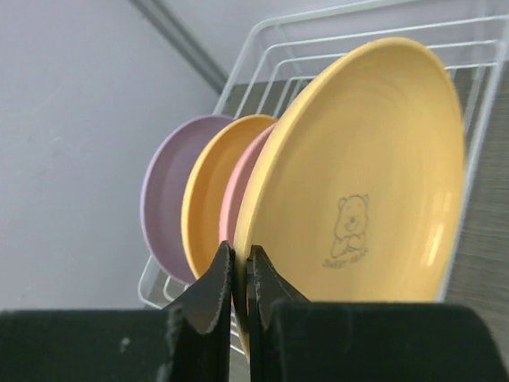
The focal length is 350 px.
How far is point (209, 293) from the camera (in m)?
0.09
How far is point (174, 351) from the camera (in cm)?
3.4
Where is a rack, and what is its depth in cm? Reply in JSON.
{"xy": [466, 26], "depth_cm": 37.1}
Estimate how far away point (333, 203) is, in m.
0.18
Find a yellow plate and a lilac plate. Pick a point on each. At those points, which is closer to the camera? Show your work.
Yellow plate: at (213, 165), depth: about 32.6 cm
Lilac plate: at (172, 162), depth: about 36.7 cm
Depths: 32.6 < 36.7
Closer: yellow plate
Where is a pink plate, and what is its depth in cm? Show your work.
Pixel: (244, 167)
Opposite edges: (220, 240), (257, 136)
Span in the image = sqrt((257 - 220)^2 + (240 - 136)^2) = 110 px
True span: about 8.8 cm
Distance = focal length * true span / span in the image = 350 * 8.8 / 110 = 28.0 cm
